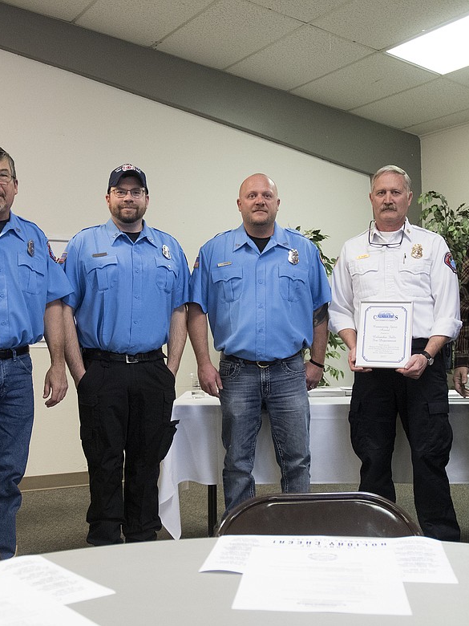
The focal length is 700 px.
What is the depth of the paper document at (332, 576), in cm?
96.2
